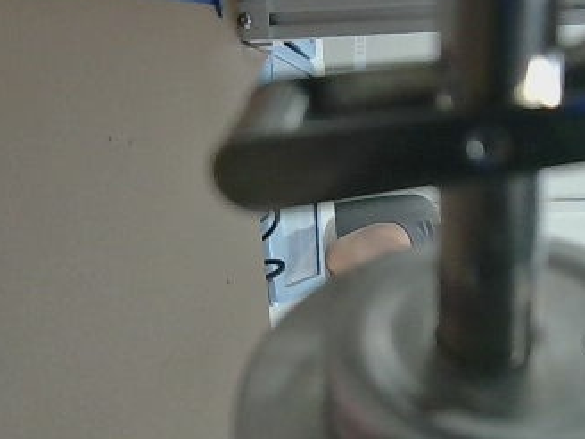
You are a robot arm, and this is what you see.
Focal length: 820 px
Question: The surface at (177, 257) or the surface at (386, 116): which one is farther away from the camera?
Answer: It would be the surface at (177, 257).

Question: Say the depth of the surface at (550, 316).
Answer: It's 137mm away.

Question: From where this photo was taken, how far away is the surface at (578, 281)?
Answer: Approximately 143mm.

